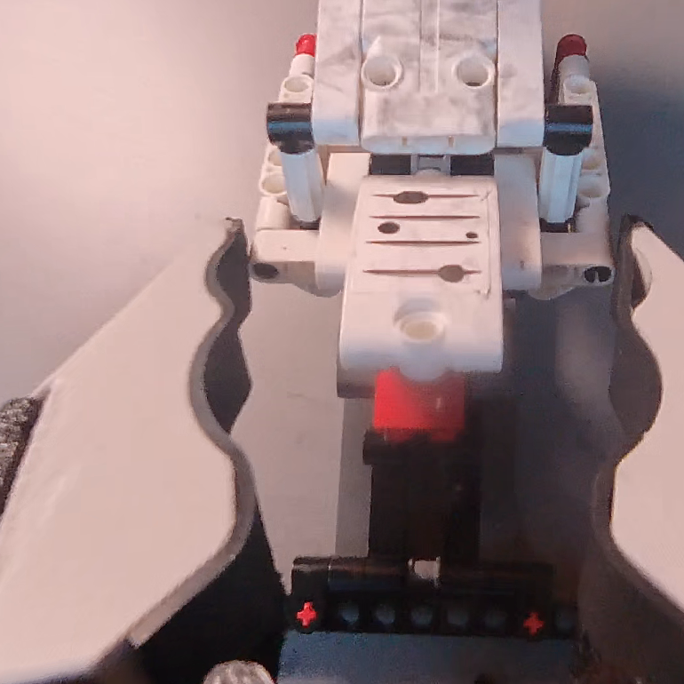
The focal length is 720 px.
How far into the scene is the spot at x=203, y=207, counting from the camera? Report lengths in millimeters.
216

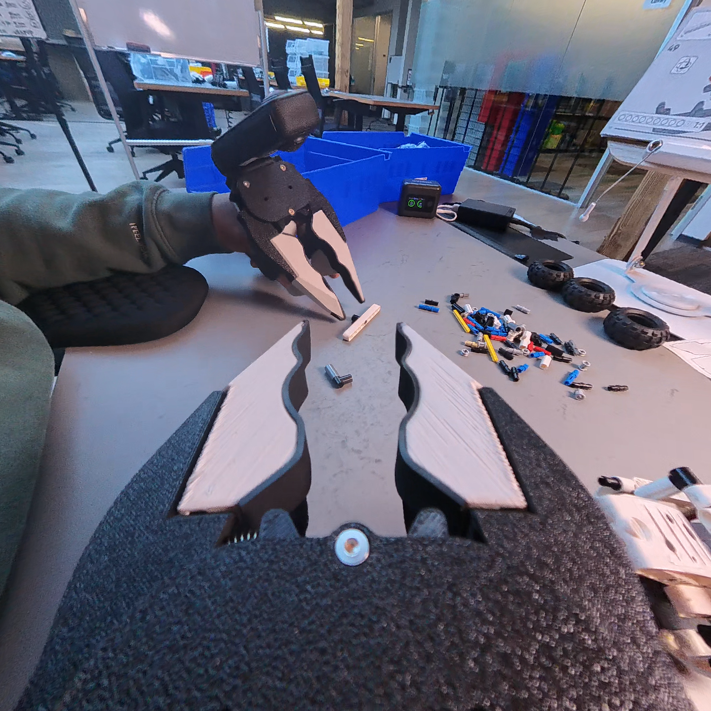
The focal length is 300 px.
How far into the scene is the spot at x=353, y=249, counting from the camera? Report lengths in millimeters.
468

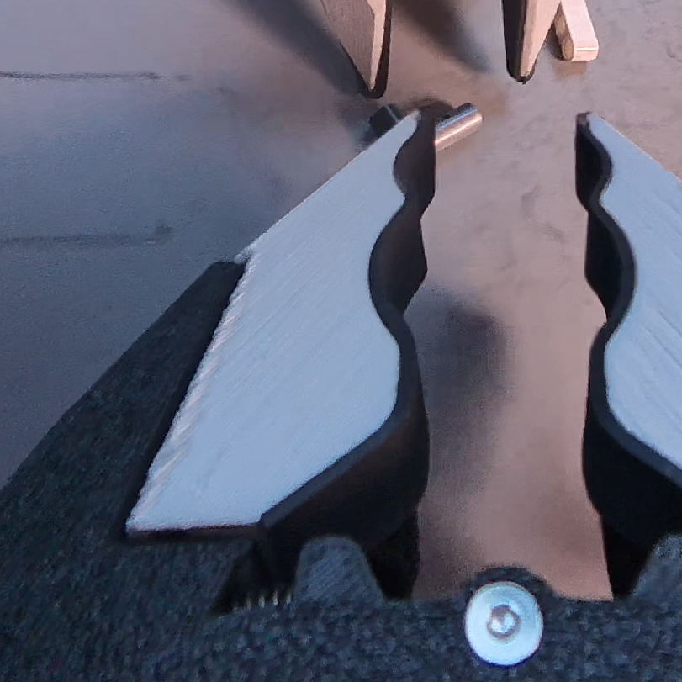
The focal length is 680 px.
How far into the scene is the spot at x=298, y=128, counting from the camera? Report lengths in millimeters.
162

